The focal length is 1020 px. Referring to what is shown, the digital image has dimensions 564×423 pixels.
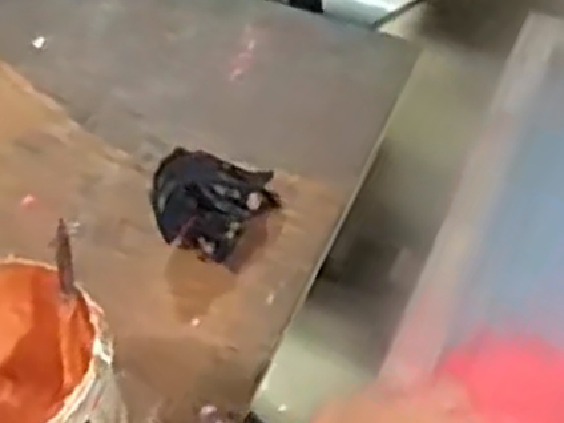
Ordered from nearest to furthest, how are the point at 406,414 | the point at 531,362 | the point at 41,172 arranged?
the point at 406,414, the point at 531,362, the point at 41,172

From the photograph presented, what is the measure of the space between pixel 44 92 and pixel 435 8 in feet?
3.314

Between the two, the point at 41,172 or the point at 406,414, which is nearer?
the point at 406,414

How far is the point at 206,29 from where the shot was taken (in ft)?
2.969

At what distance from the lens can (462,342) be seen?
710 mm

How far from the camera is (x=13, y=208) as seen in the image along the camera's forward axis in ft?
2.793

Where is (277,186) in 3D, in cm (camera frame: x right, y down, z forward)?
(-0.3, -1.9, 80.8)

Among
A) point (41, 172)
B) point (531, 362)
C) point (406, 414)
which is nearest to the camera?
point (406, 414)

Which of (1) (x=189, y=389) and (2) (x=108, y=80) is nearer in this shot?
(1) (x=189, y=389)

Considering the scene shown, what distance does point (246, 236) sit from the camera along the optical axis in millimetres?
785

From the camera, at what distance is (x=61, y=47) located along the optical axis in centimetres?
91.2

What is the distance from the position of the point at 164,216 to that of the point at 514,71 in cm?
31.0

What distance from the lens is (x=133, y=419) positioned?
703 millimetres

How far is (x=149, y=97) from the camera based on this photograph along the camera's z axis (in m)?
0.898

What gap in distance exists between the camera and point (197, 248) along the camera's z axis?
78.3cm

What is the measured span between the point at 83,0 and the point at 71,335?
386 millimetres

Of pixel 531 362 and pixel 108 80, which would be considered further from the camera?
pixel 108 80

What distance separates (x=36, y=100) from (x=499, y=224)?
0.408 m

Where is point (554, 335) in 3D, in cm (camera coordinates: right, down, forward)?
(19.3, 8.8, 71.8)

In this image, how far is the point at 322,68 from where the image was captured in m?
0.903

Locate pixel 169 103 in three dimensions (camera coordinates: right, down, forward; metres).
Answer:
(-0.098, -0.095, 0.899)

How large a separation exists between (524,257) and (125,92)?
37.6 cm

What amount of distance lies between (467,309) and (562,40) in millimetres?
259
